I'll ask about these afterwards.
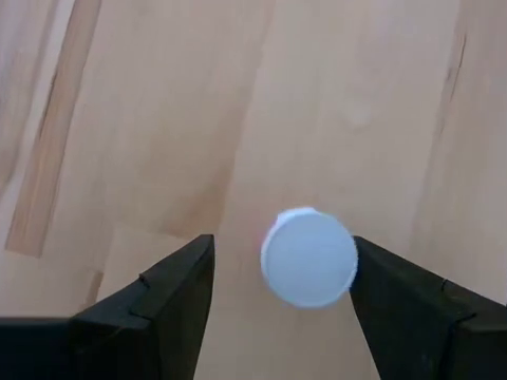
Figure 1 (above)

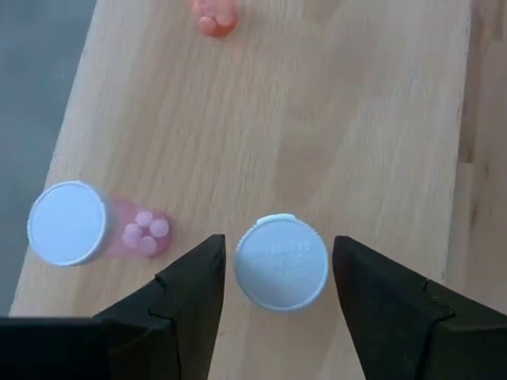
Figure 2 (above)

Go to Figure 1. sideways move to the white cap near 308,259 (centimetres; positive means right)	0.4
